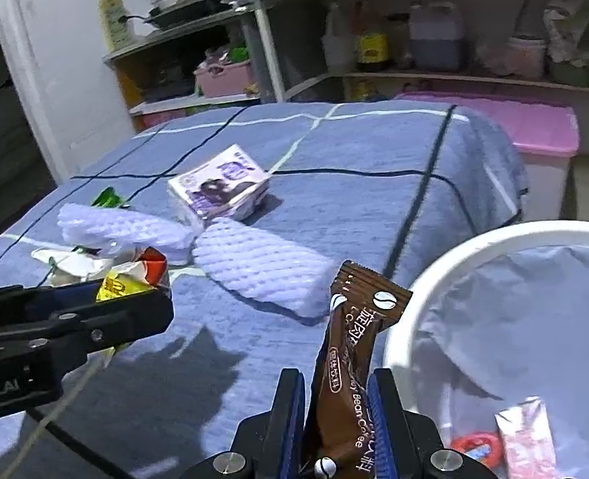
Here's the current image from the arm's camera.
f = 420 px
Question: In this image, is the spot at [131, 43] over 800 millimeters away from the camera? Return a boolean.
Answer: true

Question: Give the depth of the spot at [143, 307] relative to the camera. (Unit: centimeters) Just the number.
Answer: 16.0

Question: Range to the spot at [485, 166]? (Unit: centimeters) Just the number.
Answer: 44.5

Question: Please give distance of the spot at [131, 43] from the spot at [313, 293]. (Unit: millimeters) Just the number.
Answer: 1612

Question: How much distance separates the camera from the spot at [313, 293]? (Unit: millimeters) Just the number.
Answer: 218

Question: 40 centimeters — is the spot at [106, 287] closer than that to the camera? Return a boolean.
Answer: true

